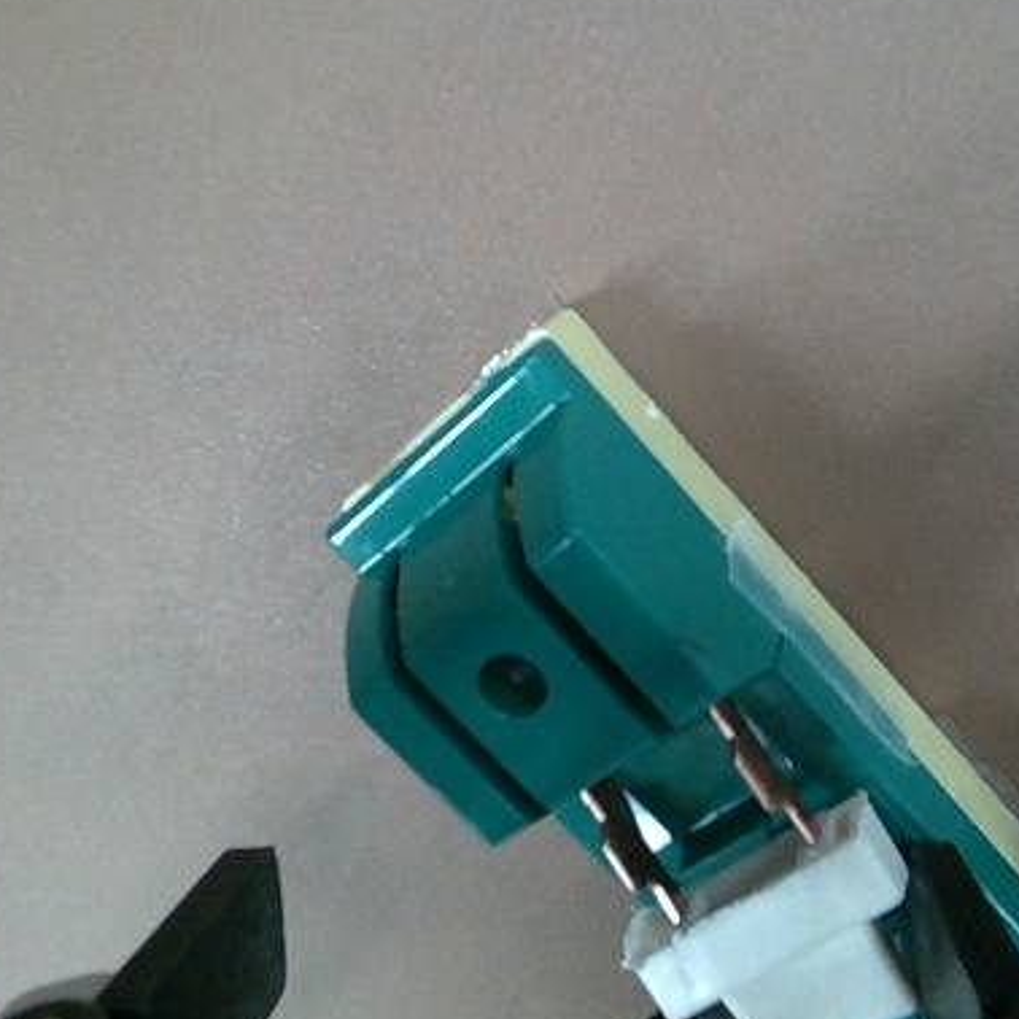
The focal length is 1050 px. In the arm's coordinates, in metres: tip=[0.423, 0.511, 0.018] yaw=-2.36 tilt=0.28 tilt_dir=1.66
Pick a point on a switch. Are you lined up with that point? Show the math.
Switch: at (599, 613)
Spot straight below the gripper: (616, 786)
Error right in the image ≈ 0.010 m
Error up in the image ≈ 0.057 m
Image right, in the arm's axes = (cos(yaw), sin(yaw)) = (cos(-2.36), sin(-2.36)) = (-0.710, -0.704)
Image up, in the arm's axes = (-sin(yaw), cos(yaw)) = (0.704, -0.710)
Move = error right × image right + error up × image up = 0.010 × (-0.710, -0.704) + 0.057 × (0.704, -0.710) = (0.033, -0.048) m
Target = tip + move = (0.423, 0.511) + (0.033, -0.048) = (0.456, 0.463) m
Distance to move = √(0.033² + (-0.048)²) = 0.058 m
Lined up (within 0.02 m)? 0.058 ≥ 0.02, so no
